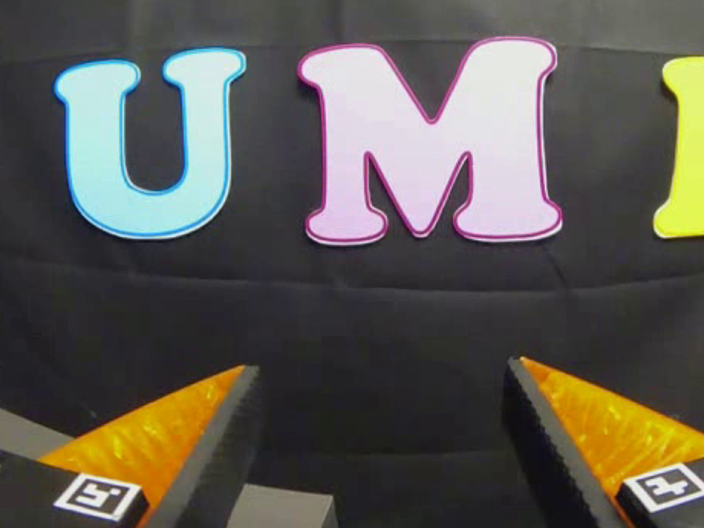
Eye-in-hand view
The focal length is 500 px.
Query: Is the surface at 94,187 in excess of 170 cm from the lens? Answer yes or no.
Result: No.
